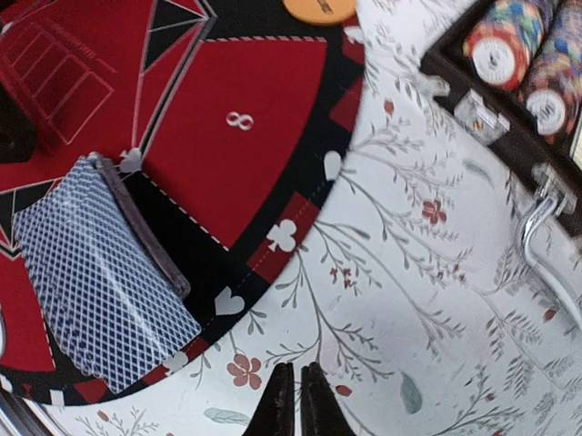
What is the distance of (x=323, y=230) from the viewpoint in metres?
0.147

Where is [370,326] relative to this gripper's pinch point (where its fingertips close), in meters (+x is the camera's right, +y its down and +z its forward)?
(0.036, 0.000, 0.045)

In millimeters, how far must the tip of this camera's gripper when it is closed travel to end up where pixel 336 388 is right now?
53

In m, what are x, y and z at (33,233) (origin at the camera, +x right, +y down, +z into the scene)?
(-0.129, 0.009, 0.117)

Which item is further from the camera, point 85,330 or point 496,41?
point 496,41

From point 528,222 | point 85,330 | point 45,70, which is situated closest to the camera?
point 85,330

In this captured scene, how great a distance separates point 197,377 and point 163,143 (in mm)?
123

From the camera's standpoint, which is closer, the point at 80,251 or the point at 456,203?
the point at 80,251

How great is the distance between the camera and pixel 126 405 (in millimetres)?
130

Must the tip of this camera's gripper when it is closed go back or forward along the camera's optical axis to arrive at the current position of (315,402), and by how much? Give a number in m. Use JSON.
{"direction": "back", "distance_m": 0.025}

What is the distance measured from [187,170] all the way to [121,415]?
0.142 metres

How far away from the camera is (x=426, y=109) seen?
0.159 m

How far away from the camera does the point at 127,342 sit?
10.9cm

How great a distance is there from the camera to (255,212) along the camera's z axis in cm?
14.7

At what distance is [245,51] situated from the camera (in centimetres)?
16.6

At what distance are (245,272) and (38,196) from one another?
14.5cm

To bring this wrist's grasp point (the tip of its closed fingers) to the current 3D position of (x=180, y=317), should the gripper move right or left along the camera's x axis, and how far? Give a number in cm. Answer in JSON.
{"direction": "left", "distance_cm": 4.4}

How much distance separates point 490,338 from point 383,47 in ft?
0.593

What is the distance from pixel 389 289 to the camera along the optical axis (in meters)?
0.141

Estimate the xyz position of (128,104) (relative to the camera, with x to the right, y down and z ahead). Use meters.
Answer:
(-0.099, -0.067, 0.161)

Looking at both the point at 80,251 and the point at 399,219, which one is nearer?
the point at 80,251

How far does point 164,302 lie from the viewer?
11.0 cm

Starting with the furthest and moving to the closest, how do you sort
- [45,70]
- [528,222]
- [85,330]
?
[45,70] → [528,222] → [85,330]

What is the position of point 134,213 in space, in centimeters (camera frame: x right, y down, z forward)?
(-7.3, -0.1, 13.0)

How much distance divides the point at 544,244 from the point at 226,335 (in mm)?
185

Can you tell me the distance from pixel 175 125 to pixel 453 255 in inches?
6.39

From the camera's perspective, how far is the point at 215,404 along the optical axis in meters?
0.131
